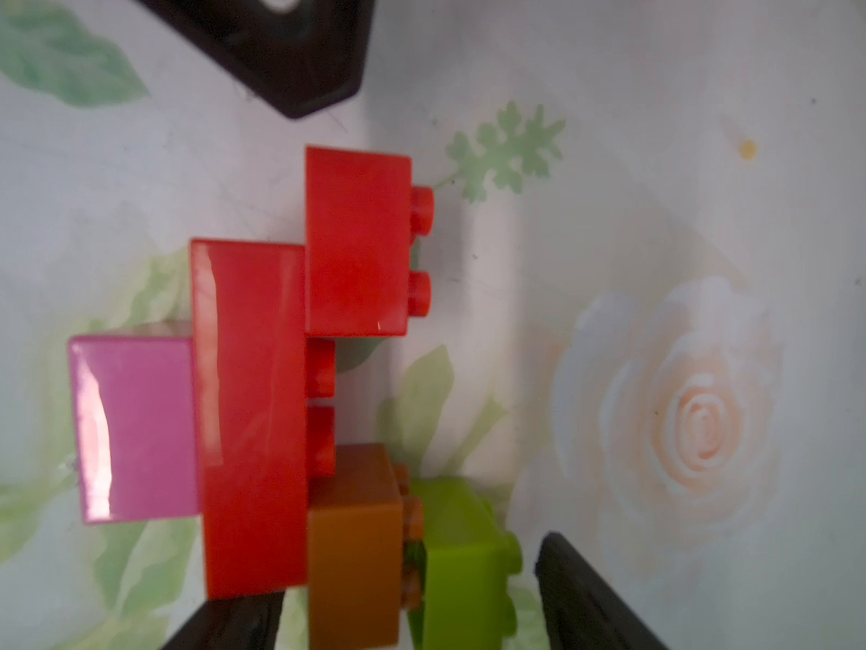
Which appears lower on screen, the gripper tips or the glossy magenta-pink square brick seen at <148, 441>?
the gripper tips
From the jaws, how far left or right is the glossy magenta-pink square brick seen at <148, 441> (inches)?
left by 1.9 inches
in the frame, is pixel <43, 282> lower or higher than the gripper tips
higher
